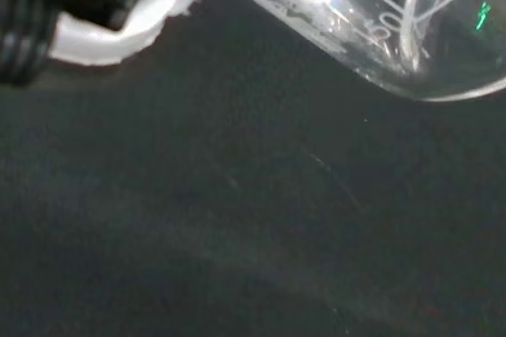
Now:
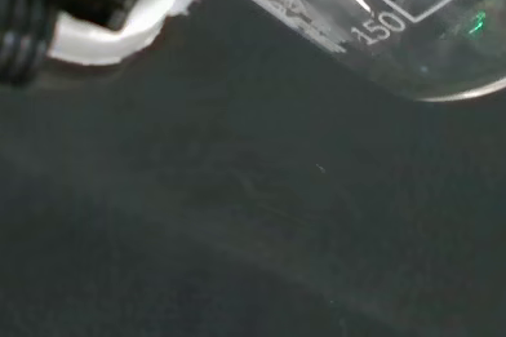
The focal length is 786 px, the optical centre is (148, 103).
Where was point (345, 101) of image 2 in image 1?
[341, 85]
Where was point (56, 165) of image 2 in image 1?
[10, 175]
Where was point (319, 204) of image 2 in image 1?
[315, 201]
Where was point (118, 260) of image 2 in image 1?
[85, 276]
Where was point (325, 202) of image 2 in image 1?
[323, 198]
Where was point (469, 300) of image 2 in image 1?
[493, 298]
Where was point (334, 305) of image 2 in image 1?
[337, 313]
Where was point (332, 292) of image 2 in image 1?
[334, 298]
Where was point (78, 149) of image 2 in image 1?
[35, 155]
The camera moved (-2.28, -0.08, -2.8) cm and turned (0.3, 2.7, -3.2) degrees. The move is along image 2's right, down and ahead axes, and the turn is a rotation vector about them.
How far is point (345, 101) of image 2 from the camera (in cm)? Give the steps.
Match in image 1: (341, 85)
Lens distortion: small
Without the rotation = (341, 85) rotated by (-0.3, -2.7, 3.2) degrees = (303, 99)
Shift in x = 303 - 345 = -42 px
Pixels from centre = 303 - 148 = 155 px
Depth = (focal length * move right - pixels from centre * move ahead) / shift = (786 * (-2.28) - 155 * (-2.8)) / (-42) = (-1792.08 - (-434)) / (-42) = -1358.08 / (-42) = 32.3 cm
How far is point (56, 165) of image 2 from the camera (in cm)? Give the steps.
Match in image 1: (10, 175)
Lens distortion: small
Without the rotation = (10, 175) rotated by (-0.3, -2.7, 3.2) degrees = (-33, 171)
Shift in x = -33 - 56 = -89 px
Pixels from centre = -33 - 148 = -181 px
Depth = (focal length * move right - pixels from centre * move ahead) / shift = (786 * (-2.28) - (-181) * (-2.8)) / (-89) = (-1792.08 - 506.8) / (-89) = -2298.88 / (-89) = 25.8 cm
